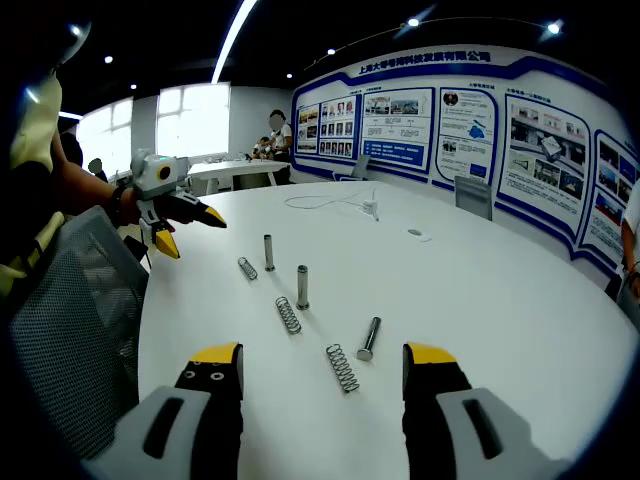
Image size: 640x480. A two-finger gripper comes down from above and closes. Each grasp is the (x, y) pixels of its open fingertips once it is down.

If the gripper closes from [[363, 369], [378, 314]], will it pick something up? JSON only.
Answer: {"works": true}

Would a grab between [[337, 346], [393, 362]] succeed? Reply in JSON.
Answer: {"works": true}

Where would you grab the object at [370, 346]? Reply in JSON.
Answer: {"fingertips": [[349, 333], [391, 345]]}

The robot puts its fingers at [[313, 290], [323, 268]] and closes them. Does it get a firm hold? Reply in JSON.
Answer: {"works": false, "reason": "finger_hits_object"}

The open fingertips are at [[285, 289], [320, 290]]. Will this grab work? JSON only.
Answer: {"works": true}

